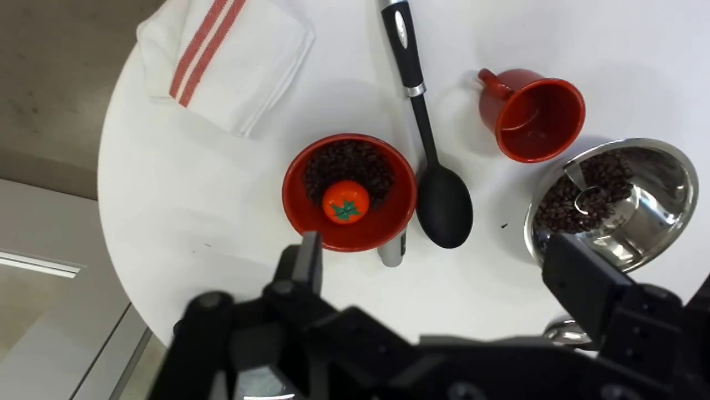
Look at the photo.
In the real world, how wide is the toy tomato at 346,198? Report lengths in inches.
2.4 inches.

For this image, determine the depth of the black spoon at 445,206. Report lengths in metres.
0.535 metres.

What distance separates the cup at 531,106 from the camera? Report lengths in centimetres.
46.4 centimetres.

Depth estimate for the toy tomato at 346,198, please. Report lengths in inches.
20.2 inches.

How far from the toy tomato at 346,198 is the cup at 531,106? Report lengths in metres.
0.241 metres.

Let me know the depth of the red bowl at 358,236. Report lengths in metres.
0.524 metres.

